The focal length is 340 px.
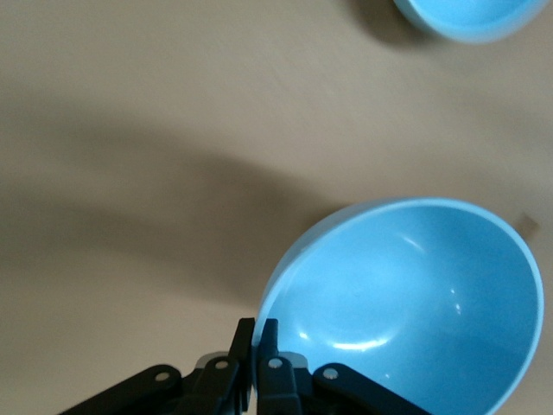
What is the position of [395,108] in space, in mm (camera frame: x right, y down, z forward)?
(103, -91, 296)

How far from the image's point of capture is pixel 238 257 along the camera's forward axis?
31.7 cm

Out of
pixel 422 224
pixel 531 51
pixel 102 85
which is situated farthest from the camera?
pixel 531 51

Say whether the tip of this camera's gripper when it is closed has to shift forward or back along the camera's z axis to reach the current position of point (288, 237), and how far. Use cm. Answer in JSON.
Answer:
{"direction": "forward", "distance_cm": 15.4}

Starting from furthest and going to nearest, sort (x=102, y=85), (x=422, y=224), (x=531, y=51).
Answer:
(x=531, y=51) > (x=102, y=85) > (x=422, y=224)

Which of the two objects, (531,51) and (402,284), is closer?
(402,284)

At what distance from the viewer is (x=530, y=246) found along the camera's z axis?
1.217 feet

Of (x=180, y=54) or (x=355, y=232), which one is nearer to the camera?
(x=355, y=232)

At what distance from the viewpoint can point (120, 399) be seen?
3.88 inches

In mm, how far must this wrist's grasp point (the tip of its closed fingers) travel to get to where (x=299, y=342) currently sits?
27

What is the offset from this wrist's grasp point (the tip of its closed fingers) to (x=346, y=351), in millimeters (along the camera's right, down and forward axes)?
(49, 17, 25)

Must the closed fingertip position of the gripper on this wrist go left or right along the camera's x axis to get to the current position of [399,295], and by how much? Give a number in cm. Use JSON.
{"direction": "right", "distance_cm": 7.7}

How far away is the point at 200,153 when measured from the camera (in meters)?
0.281

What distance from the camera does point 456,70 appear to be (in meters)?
0.294

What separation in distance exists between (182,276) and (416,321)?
8.26 inches

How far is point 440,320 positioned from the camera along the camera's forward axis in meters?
0.183

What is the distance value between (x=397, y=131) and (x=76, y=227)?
0.294m

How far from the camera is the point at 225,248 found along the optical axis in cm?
31.2

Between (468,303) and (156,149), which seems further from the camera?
(156,149)

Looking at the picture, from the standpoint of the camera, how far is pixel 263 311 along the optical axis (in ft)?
0.442

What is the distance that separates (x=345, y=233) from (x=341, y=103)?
15.8 centimetres

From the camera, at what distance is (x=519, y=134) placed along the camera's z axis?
32.4 centimetres

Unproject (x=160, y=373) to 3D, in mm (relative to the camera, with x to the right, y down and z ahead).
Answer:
(-39, 54, 109)

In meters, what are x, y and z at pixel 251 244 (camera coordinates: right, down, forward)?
(-0.026, 0.031, 0.314)

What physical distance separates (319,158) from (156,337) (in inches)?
9.25

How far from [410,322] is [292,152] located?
6.59 inches

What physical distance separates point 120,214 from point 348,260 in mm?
206
